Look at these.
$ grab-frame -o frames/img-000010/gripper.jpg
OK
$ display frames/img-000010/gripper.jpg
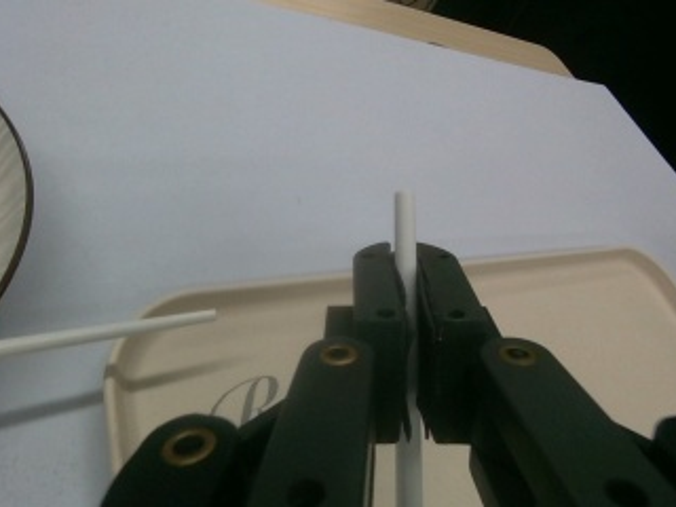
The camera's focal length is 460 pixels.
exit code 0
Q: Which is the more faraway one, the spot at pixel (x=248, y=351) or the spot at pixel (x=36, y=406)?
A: the spot at pixel (x=248, y=351)
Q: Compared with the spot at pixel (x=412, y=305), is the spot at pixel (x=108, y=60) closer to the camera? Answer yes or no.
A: no
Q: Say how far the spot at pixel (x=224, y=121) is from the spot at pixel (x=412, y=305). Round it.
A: about 0.19 m
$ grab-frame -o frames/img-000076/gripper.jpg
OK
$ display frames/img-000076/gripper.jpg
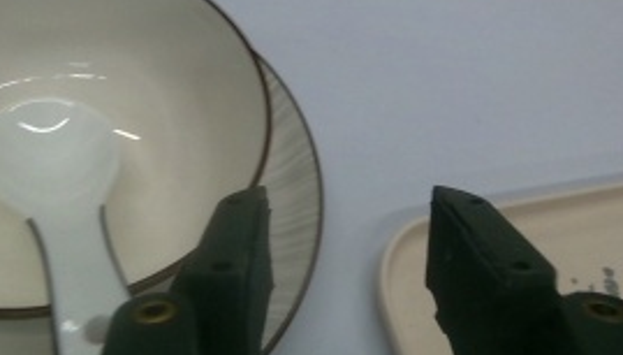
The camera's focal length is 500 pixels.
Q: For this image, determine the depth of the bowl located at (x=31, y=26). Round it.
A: about 0.15 m
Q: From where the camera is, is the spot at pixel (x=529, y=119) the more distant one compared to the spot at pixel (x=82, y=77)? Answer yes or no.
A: yes
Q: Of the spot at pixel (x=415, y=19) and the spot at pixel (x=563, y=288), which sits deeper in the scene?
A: the spot at pixel (x=415, y=19)
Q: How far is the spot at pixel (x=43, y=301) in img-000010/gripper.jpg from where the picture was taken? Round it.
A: about 0.17 m
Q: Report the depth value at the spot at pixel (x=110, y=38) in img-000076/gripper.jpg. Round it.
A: about 0.17 m
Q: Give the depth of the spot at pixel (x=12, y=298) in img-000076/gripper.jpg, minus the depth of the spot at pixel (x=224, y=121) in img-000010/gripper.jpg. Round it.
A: -0.10 m
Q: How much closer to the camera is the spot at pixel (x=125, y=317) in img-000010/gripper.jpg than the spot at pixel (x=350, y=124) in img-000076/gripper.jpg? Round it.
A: 0.07 m
